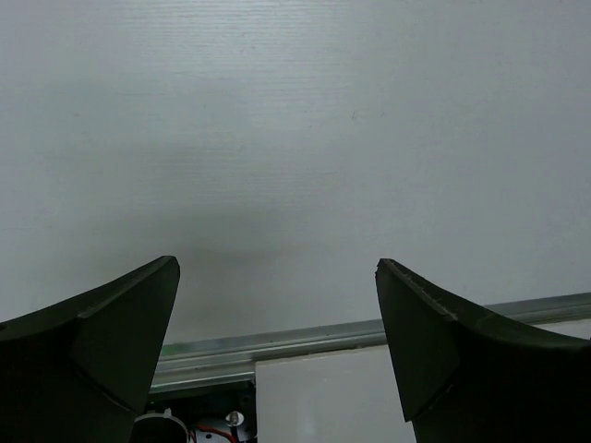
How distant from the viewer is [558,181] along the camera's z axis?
0.36 meters

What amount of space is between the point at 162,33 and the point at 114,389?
0.24 m

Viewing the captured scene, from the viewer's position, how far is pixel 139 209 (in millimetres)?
291

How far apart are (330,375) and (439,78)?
0.986 feet

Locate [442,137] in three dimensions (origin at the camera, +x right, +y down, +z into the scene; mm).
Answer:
(138, -78, 322)

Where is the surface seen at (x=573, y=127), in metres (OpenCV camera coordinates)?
(0.274, -0.093, 0.345)

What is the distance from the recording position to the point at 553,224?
377 mm

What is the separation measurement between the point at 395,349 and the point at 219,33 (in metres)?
0.24

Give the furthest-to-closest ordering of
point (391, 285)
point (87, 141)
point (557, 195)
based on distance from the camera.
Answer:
1. point (557, 195)
2. point (87, 141)
3. point (391, 285)

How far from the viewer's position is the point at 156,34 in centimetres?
25.5

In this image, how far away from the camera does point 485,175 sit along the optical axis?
343mm

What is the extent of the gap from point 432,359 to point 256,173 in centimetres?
23.1

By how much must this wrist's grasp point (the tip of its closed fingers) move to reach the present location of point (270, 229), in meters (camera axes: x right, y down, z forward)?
(-0.011, -0.013, 0.169)

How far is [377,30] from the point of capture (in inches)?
11.13

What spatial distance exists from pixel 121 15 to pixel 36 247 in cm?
18.8

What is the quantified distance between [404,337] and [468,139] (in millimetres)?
273

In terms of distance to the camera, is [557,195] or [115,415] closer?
[115,415]

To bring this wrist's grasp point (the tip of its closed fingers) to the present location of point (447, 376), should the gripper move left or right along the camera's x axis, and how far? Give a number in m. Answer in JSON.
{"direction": "right", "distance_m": 0.042}

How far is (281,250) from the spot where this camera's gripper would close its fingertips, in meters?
0.18

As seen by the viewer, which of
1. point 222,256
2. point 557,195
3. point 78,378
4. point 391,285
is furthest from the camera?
point 557,195

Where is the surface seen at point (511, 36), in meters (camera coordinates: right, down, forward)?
(0.189, -0.160, 0.305)

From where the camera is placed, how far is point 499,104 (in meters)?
0.32

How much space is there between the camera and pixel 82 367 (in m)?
0.08

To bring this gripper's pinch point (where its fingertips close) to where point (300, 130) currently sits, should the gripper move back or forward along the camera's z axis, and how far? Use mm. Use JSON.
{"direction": "forward", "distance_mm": 147}

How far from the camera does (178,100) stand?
0.890 ft

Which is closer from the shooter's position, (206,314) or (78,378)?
(78,378)
